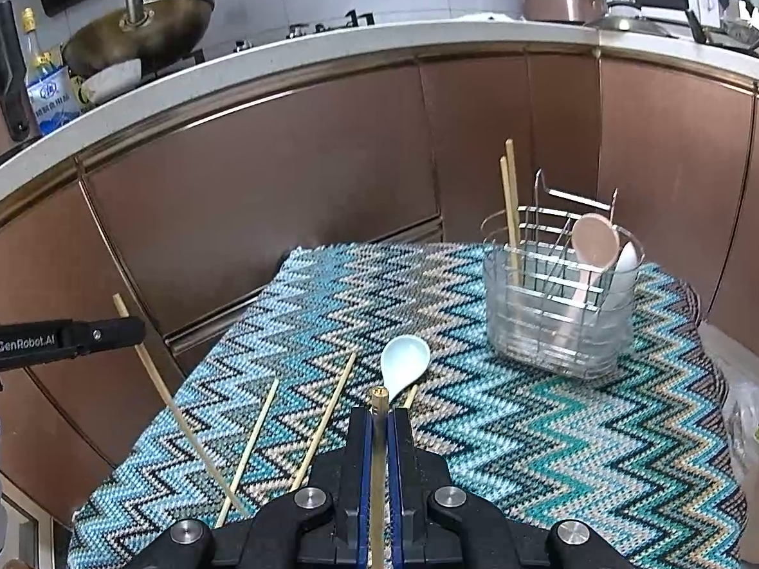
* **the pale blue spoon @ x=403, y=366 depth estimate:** 39cm
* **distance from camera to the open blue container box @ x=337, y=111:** not in this picture
